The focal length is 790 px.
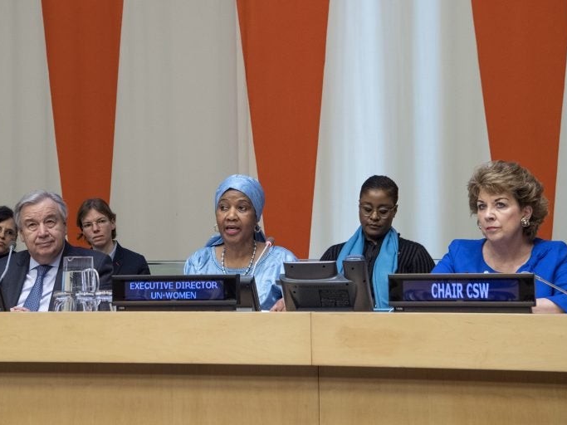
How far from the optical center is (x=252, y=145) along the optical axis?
408 centimetres

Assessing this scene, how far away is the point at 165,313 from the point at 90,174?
268 centimetres

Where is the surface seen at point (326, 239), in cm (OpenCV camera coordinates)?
(22, 14, 400)

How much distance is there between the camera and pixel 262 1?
406 centimetres

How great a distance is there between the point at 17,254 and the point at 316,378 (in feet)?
4.89

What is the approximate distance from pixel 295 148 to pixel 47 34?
5.14 ft

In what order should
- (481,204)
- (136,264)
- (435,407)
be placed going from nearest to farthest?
(435,407) < (481,204) < (136,264)

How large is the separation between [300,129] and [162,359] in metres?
2.41

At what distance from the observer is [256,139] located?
4070 mm

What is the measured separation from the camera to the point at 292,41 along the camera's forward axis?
404 centimetres

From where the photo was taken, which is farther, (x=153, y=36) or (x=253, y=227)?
(x=153, y=36)

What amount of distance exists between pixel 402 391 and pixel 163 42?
3.06 metres

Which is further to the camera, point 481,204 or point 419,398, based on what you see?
point 481,204

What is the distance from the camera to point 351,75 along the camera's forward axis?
3.99 metres

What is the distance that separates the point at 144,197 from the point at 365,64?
1378 millimetres

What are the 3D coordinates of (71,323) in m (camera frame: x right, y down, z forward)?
(-0.49, 0.26, 1.82)

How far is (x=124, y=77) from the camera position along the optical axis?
14.1ft

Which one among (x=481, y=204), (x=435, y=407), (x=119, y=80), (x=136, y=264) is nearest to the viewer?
(x=435, y=407)

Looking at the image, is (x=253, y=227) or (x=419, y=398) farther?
(x=253, y=227)

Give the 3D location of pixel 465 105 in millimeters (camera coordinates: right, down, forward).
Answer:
(893, -524, 3863)

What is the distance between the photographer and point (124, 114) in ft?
14.1

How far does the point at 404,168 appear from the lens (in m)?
3.89

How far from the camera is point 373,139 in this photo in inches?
155
